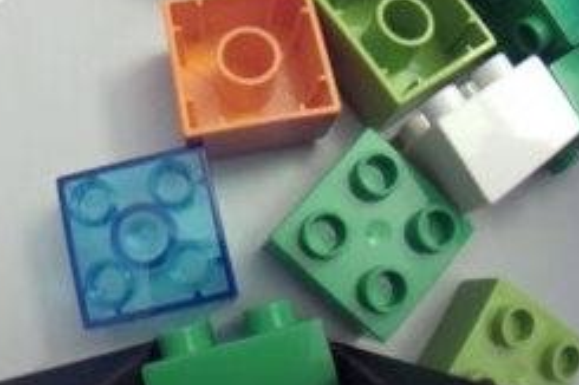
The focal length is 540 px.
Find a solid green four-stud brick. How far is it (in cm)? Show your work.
Pixel: (372, 232)
Edges: (316, 184), (429, 288)
Size in the image = sqrt((429 - 316)^2 + (288 - 184)^2) = 154 px
True size: about 3.1 cm
Distance = focal length * true size / size in the image = 540 * 3.1 / 154 = 10.9 cm
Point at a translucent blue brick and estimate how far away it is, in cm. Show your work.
Pixel: (140, 235)
Edges: (67, 255), (222, 219)
Size in the image = sqrt((222 - 67)^2 + (255 - 219)^2) = 159 px
True size: about 3.1 cm
Distance = focal length * true size / size in the image = 540 * 3.1 / 159 = 10.5 cm
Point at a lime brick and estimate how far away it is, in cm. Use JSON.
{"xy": [506, 338], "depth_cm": 9.9}
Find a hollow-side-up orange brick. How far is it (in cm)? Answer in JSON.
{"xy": [246, 60], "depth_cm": 11.2}
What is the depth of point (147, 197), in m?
0.104
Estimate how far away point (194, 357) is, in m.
0.084
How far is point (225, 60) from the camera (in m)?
0.109
